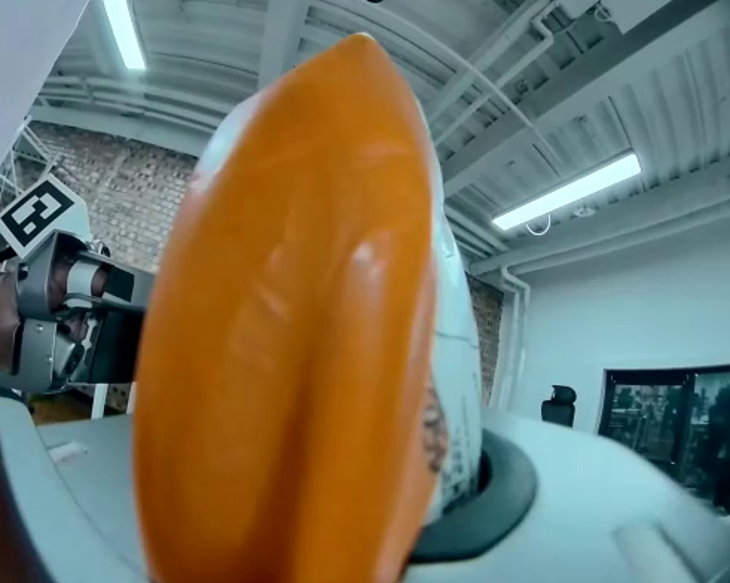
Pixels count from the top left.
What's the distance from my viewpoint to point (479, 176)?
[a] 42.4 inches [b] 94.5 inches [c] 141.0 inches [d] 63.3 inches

[d] 63.3 inches

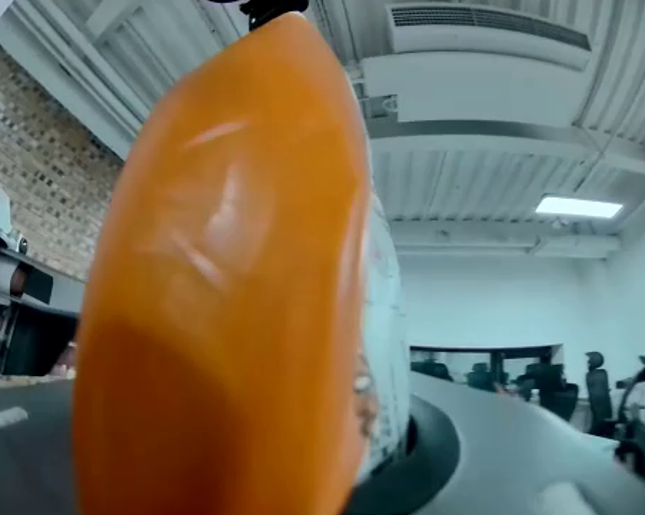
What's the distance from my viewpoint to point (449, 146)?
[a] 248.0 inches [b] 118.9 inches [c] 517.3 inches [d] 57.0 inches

[d] 57.0 inches

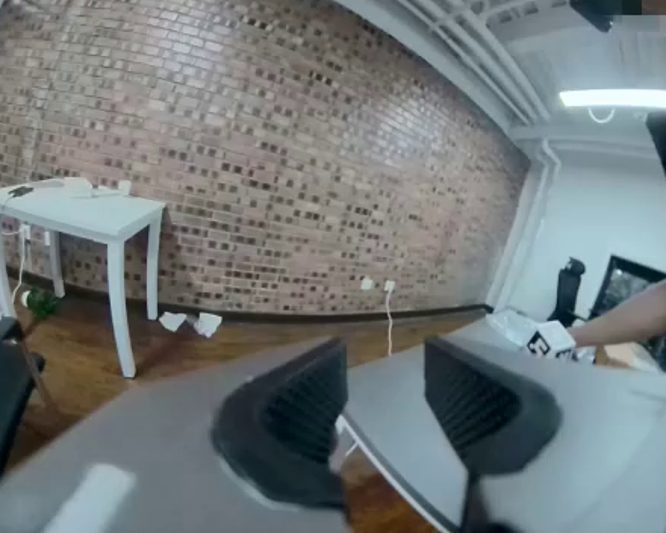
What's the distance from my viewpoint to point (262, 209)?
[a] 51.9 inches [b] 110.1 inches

[a] 51.9 inches

